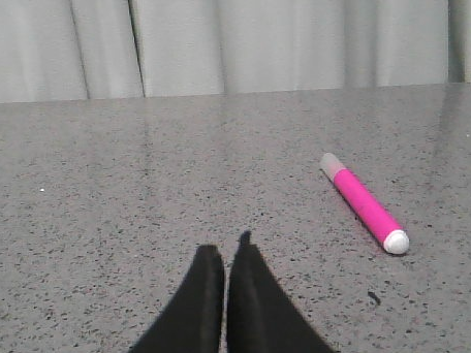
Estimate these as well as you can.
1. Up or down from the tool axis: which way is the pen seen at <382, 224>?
Down
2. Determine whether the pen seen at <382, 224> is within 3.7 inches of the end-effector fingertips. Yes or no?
No
